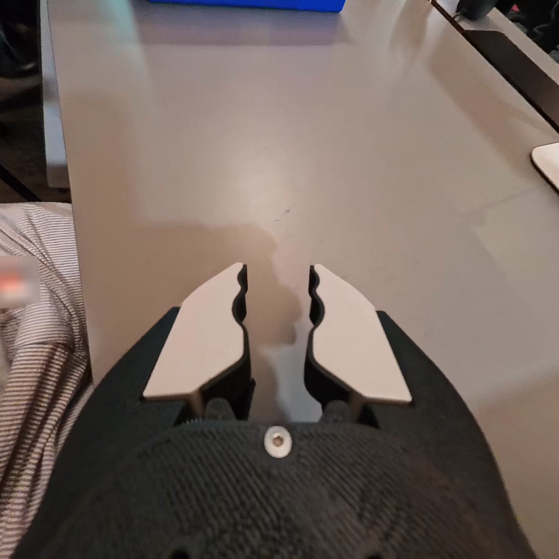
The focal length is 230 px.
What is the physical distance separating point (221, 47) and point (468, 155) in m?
0.310

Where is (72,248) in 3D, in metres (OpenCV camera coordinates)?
(-0.203, -0.030, 0.230)

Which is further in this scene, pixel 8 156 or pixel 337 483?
pixel 8 156

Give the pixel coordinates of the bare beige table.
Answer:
[272, 136]

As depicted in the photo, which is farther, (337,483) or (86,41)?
(86,41)

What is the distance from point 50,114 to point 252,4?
0.831m

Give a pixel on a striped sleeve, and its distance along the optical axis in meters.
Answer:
(36, 348), 0.169 meters

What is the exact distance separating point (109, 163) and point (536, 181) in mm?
445

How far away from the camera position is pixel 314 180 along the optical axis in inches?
8.49

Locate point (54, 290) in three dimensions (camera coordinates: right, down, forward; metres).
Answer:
(-0.195, 0.009, 0.203)

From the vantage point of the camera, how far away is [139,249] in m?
0.162

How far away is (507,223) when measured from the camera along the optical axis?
0.238m

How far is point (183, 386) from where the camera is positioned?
0.065 m

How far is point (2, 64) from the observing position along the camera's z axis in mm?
1019

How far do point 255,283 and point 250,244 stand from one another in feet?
0.102

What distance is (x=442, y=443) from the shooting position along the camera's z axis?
2.14 inches

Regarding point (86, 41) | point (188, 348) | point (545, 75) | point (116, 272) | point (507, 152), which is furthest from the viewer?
point (545, 75)

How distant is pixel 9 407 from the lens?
147mm

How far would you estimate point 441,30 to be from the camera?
38.8 cm
